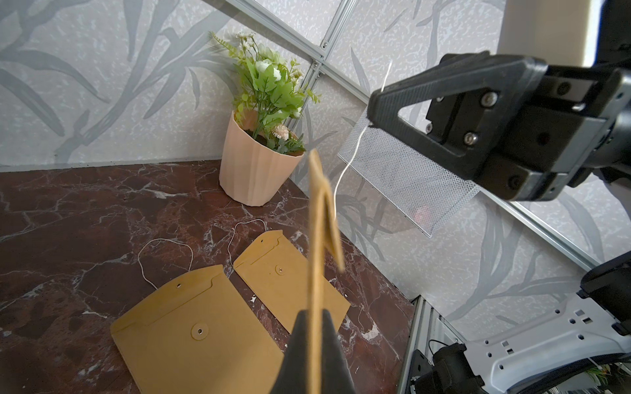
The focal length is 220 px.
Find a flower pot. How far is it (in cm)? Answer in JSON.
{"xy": [255, 170], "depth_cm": 52.2}
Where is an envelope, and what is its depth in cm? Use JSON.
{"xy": [194, 342], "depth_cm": 32.6}
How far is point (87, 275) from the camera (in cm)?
31.8
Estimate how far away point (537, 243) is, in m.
0.559
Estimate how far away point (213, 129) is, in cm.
65.1
